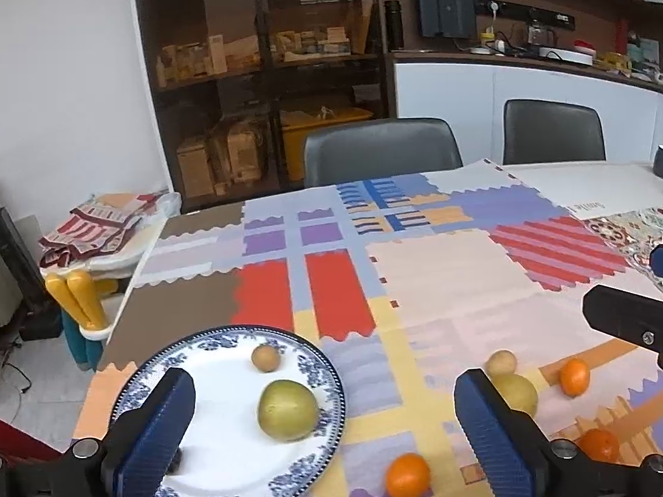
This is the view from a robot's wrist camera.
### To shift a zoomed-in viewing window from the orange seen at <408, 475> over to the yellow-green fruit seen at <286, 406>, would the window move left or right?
Left

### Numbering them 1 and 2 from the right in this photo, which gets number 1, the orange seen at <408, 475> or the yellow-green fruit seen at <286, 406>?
The orange

